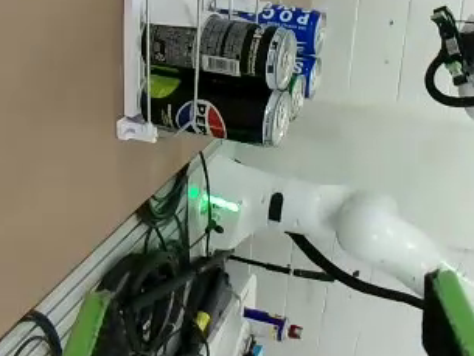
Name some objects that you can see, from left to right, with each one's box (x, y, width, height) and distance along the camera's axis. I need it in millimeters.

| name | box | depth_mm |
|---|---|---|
| black soda can | [146, 67, 145, 79] | 493 |
| black soda can | [149, 16, 148, 74] | 474 |
| blue soda can | [233, 3, 92, 55] | 612 |

